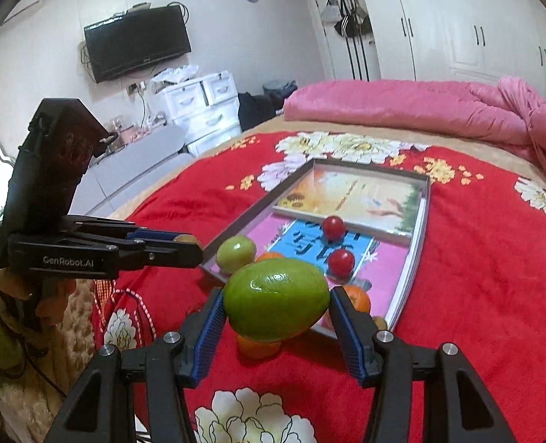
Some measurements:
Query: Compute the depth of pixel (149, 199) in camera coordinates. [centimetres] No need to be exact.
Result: 51
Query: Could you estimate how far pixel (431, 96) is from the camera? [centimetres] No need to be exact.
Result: 55
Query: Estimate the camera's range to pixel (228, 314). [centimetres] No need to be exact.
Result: 10
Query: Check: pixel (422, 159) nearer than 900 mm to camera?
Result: Yes
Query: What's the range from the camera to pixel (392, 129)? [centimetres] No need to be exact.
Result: 60
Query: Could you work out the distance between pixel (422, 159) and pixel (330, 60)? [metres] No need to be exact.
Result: 3.32
